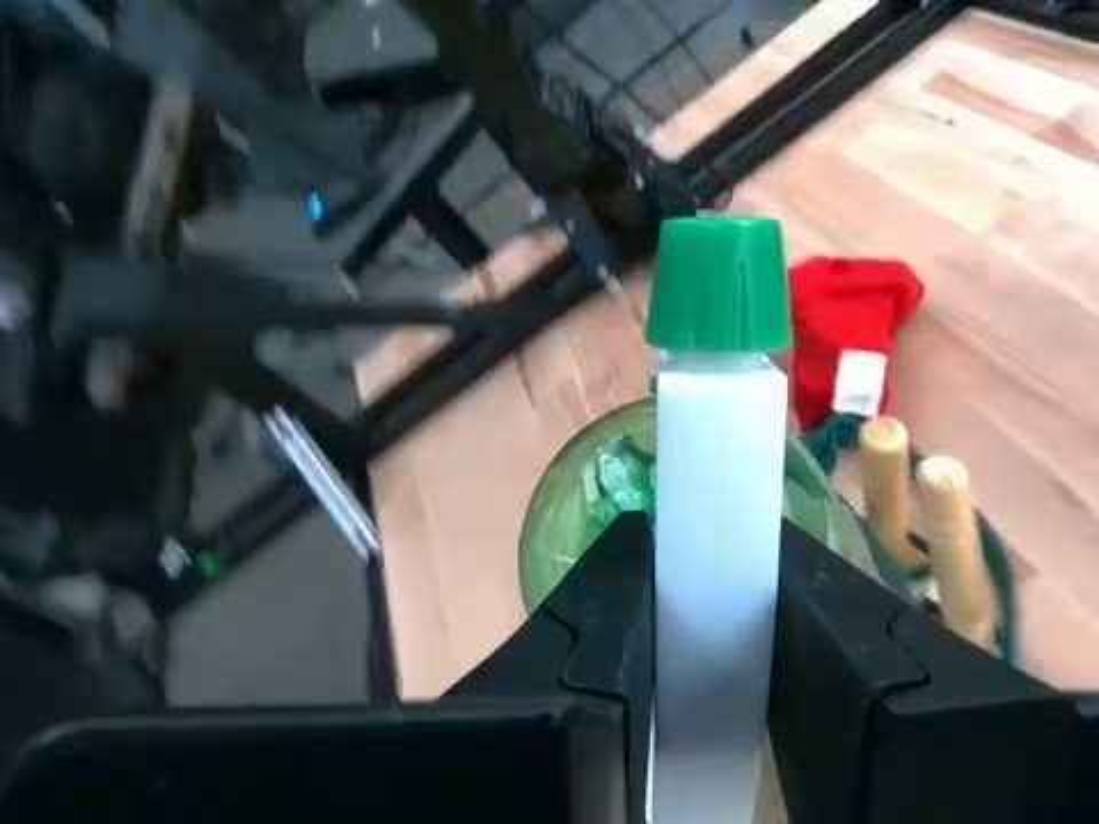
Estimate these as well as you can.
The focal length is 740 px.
Would you mind estimating how wide the green nozzle cap is?
Around 1.5 cm, I'd say.
Report the depth value at the green nozzle cap.
7.8 cm from the camera.
